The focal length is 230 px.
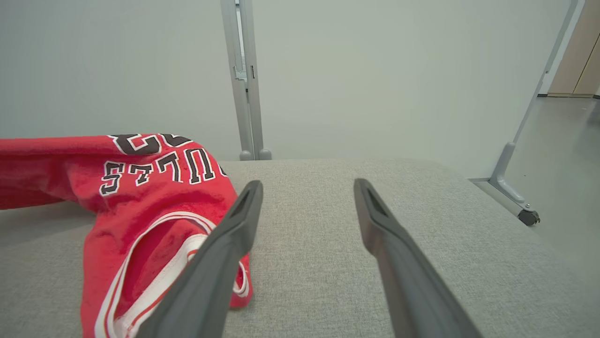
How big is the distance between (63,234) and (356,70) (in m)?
0.68

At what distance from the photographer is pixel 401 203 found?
1.068ft

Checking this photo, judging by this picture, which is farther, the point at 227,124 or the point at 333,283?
the point at 227,124

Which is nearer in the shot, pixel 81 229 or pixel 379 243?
pixel 379 243

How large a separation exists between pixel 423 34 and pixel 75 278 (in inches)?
32.73

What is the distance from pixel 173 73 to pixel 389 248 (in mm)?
679

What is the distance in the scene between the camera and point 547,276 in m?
0.23

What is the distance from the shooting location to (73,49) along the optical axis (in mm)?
526

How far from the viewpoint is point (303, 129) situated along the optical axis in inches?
28.24

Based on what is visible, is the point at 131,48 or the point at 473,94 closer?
the point at 131,48

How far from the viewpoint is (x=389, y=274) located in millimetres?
71

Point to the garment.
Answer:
(141, 207)

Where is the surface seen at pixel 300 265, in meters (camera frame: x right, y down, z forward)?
(0.001, 0.097, 0.232)

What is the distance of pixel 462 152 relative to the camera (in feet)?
2.83

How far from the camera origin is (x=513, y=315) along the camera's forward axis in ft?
0.64

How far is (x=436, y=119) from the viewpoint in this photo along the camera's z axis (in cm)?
76.7

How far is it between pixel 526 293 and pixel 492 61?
0.76 metres

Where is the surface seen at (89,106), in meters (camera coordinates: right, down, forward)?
(-0.562, -0.165, 0.601)
